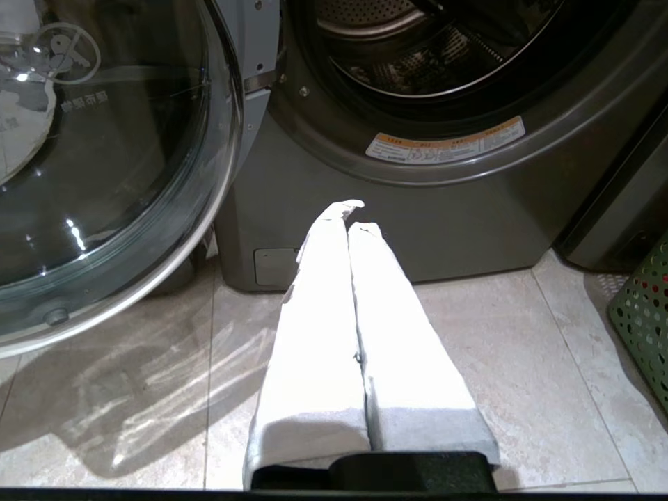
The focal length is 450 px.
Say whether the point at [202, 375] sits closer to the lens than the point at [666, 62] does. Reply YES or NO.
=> NO
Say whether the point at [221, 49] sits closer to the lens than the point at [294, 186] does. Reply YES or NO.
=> YES
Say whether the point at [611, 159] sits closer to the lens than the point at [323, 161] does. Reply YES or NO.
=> NO
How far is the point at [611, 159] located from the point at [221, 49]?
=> 654 mm
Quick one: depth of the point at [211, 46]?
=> The camera is 414 mm from the point at [211, 46].
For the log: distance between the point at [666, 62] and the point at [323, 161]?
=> About 475 mm, straight-line.
